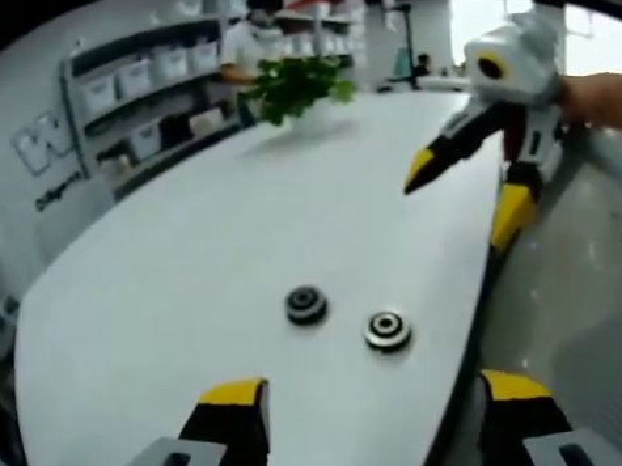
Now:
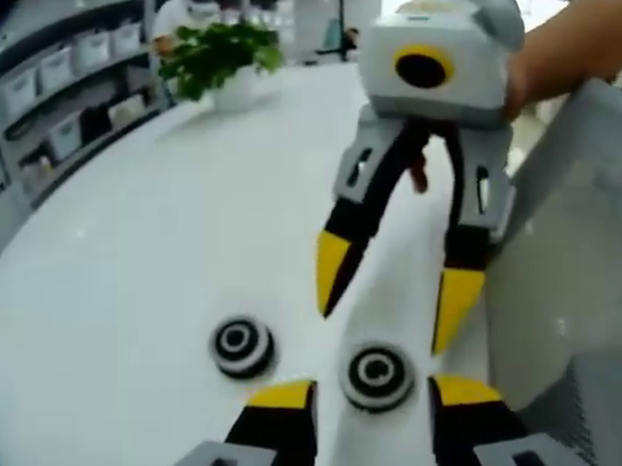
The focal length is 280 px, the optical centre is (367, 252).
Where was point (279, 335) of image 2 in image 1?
[333, 298]
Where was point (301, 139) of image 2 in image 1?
[367, 169]
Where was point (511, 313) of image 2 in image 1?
[503, 312]
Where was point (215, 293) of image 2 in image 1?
[292, 274]
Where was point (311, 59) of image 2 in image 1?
[384, 85]
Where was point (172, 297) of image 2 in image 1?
[259, 275]
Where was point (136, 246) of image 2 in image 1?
[230, 239]
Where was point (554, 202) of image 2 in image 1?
[545, 226]
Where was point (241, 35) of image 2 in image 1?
[317, 71]
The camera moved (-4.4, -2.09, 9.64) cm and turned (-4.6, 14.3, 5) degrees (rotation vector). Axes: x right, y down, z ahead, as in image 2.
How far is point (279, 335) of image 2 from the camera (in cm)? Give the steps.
Same point in image 1: (333, 298)
Lens distortion: too large to triangulate
Estimated depth ≈ 18.0 cm
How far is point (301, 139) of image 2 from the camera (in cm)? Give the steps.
Same point in image 1: (367, 169)
Lens distortion: too large to triangulate
Estimated depth ≈ 43.5 cm
